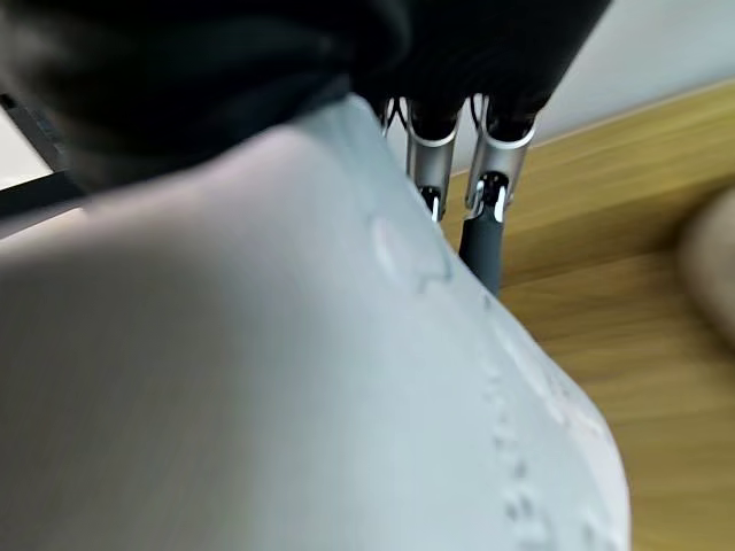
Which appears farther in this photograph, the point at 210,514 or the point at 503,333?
the point at 503,333

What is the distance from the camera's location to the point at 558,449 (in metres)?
0.062

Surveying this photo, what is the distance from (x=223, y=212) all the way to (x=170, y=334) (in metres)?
0.019

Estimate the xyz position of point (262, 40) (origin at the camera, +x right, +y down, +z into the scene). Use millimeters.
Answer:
(-12, -33, 48)

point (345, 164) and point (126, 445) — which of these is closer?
point (126, 445)

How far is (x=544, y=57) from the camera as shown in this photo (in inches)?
2.44

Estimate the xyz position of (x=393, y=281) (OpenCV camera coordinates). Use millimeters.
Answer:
(7, -2, 63)

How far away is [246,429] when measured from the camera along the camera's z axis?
4.3 centimetres

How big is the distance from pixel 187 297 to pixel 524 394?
61 millimetres

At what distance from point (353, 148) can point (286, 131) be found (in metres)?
0.018

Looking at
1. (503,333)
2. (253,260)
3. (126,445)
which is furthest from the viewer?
(503,333)

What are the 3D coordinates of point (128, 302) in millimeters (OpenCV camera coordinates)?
(-29, 1, 46)

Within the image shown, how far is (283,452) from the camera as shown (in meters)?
0.043

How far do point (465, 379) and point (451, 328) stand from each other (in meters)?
0.012

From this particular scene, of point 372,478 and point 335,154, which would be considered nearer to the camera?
point 372,478

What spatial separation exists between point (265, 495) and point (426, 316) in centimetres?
3.7

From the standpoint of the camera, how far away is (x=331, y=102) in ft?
0.232

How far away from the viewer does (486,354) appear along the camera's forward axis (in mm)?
67

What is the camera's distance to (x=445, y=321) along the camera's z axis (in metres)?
0.066

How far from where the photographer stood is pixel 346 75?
71mm

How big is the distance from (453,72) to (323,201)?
0.032 m

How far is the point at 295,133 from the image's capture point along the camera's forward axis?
63 mm

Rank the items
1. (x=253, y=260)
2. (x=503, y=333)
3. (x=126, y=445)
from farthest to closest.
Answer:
(x=503, y=333) > (x=253, y=260) > (x=126, y=445)
